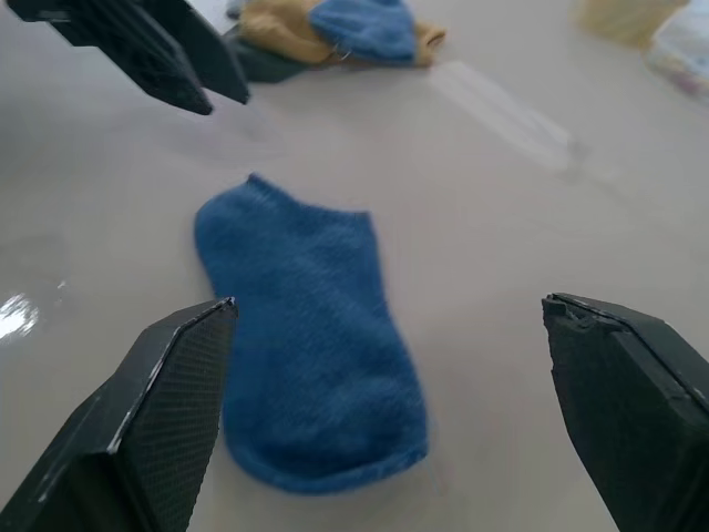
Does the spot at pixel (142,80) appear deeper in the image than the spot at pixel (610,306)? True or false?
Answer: true
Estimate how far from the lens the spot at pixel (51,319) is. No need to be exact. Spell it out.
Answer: nineteen centimetres
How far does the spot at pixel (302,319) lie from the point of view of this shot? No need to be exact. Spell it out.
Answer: eighteen centimetres
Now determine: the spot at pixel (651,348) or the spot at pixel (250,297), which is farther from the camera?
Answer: the spot at pixel (250,297)
